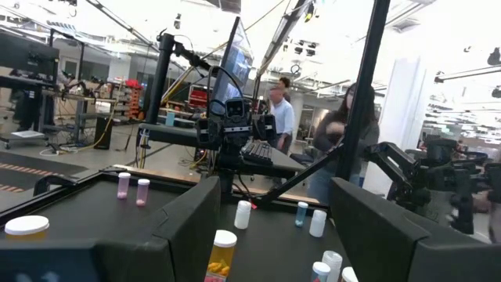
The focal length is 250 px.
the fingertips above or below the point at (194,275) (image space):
Above.
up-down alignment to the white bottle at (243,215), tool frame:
Down 25.8 cm.
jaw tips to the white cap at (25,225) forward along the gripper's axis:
19.2 cm.
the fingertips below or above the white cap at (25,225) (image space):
Above.
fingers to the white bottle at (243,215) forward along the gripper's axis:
33.6 cm.
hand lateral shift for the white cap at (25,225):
Left 32.8 cm.
